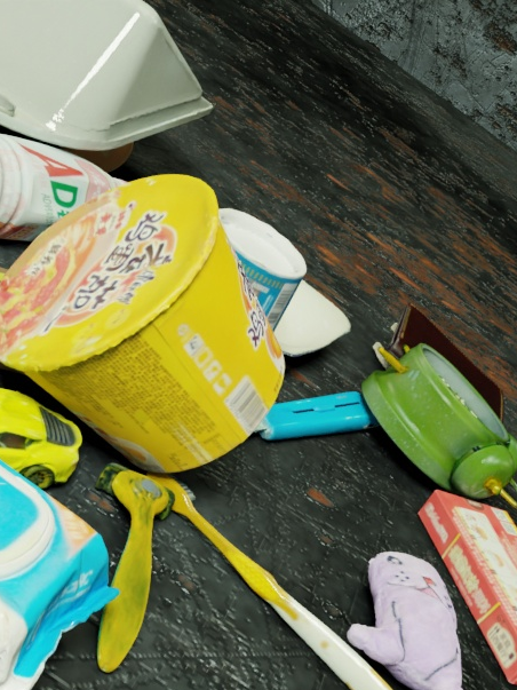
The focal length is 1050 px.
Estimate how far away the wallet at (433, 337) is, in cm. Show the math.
Opposite edges: (395, 323), (503, 410)
Actual span parallel to the image plane ≈ 11.9 cm
Apparent span = sqrt((503 - 395)^2 + (410 - 323)^2) = 139 px
Depth = focal length * actual span / apparent span = 1050 * 11.9 / 139 = 89.9 cm
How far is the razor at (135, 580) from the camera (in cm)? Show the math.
Opposite edges: (113, 463), (113, 671)
Actual span parallel to the image plane ≈ 10.1 cm
Apparent span = 671 - 463 = 208 px
Depth = focal length * actual span / apparent span = 1050 * 10.1 / 208 = 51.0 cm
